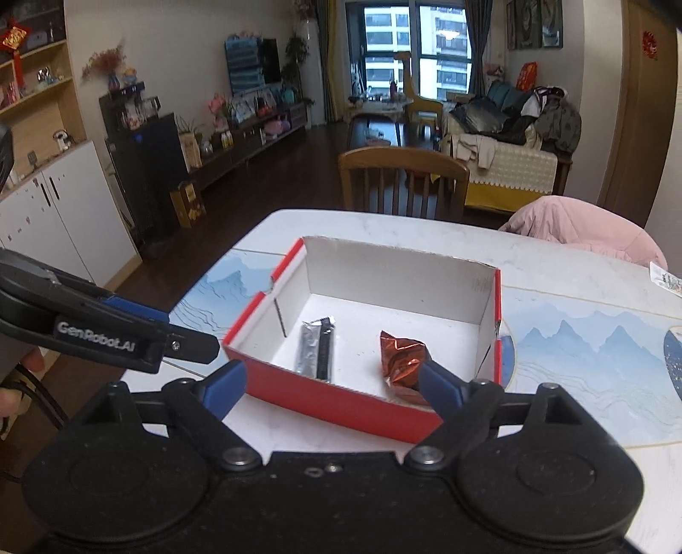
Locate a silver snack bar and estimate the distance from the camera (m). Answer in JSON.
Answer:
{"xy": [316, 349], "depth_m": 0.406}

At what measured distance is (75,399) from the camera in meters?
1.157

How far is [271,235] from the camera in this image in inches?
26.44

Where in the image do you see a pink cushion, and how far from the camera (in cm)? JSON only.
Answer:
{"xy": [584, 230], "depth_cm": 64.5}

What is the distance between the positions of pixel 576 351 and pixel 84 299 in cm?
55.0

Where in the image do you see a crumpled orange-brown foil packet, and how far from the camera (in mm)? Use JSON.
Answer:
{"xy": [401, 362], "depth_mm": 345}

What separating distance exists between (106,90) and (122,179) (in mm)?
748

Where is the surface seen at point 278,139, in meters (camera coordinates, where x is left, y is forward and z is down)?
(0.687, 3.544, -1.850)

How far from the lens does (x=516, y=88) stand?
2289 mm

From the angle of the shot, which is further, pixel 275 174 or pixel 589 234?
pixel 275 174

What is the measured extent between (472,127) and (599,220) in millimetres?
1834

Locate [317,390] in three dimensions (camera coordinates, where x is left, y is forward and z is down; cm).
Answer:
(1.6, 28.8, 9.3)

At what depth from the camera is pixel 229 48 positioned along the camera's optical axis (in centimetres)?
256.5

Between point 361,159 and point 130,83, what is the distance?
2.085 m

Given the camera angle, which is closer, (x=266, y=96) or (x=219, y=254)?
(x=219, y=254)

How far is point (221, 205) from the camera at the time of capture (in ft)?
8.309

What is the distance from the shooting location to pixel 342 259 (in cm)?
45.4

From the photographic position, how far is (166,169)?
2.036m

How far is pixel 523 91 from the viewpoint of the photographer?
2.178 m

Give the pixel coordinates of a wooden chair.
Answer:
(403, 179)

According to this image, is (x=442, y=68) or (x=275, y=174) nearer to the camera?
(x=275, y=174)
